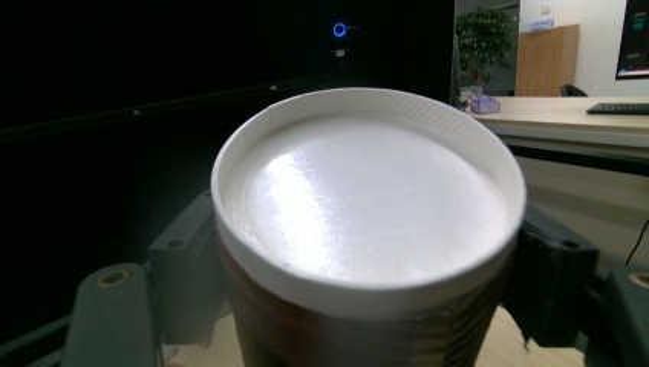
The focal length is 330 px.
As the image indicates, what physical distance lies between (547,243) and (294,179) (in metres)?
0.057

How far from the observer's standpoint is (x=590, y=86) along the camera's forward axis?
3.493 m

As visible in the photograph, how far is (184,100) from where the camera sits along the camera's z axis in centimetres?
124.4

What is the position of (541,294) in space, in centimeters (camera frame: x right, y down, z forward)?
(4.9, 2.5, 7.4)

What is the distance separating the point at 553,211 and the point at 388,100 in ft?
5.402

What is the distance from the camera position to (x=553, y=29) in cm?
339.9

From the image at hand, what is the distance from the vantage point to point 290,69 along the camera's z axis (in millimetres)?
1461

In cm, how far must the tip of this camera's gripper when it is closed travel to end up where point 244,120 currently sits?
133.8

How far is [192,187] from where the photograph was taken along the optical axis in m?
1.319

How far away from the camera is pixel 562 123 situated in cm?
130.1

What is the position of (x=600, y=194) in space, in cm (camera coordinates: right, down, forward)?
(106.2, 4.6, 126.6)

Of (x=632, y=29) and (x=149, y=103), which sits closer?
(x=149, y=103)

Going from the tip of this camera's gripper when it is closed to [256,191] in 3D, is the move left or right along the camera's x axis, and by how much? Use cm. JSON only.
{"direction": "left", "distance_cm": 2.5}

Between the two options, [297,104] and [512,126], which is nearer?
[297,104]

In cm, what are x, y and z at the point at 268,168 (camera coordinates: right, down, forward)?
(-1.4, -0.4, 8.4)

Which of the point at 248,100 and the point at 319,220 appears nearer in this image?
the point at 319,220

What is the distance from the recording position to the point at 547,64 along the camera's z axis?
3520mm

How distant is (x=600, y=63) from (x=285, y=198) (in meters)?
4.522

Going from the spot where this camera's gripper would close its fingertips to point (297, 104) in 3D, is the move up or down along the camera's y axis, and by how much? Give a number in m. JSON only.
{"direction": "up", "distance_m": 0.029}

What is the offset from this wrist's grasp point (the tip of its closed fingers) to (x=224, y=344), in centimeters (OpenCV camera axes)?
(-18.5, 28.0, 47.4)

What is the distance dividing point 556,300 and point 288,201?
62 millimetres

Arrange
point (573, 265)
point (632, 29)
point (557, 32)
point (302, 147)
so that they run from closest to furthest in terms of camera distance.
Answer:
point (573, 265) → point (302, 147) → point (632, 29) → point (557, 32)

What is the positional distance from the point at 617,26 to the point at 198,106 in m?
4.050

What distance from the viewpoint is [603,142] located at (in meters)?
1.177

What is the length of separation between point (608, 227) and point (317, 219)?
5.344ft

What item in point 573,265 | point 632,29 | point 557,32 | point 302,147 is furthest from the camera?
point 557,32

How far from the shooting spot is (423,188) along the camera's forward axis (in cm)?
7.7
